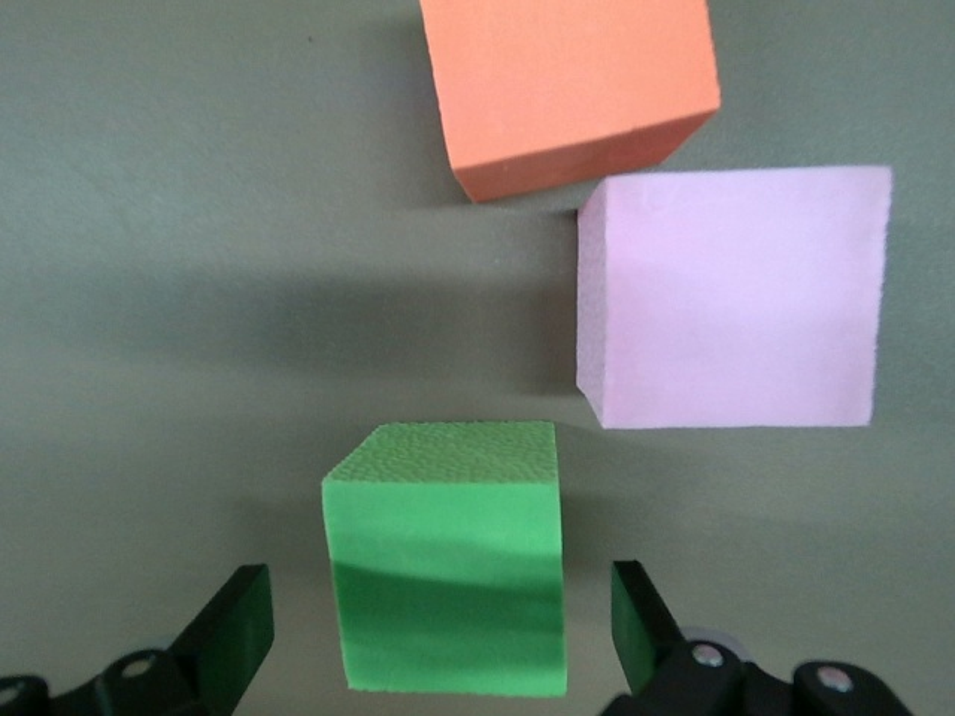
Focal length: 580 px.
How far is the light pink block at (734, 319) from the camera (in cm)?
13.4
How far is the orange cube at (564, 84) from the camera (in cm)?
12.7
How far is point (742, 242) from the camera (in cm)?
13.0
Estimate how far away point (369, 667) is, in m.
0.14
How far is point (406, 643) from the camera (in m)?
0.14
